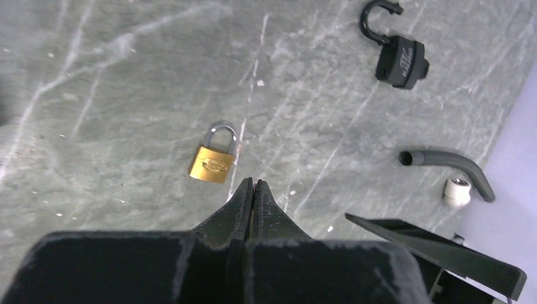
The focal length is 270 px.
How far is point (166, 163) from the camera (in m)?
0.25
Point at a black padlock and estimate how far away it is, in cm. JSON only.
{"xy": [403, 63], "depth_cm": 31.7}
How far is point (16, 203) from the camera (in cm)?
20.6
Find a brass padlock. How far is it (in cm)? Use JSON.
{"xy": [213, 161], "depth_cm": 25.9}
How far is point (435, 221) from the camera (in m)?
0.57
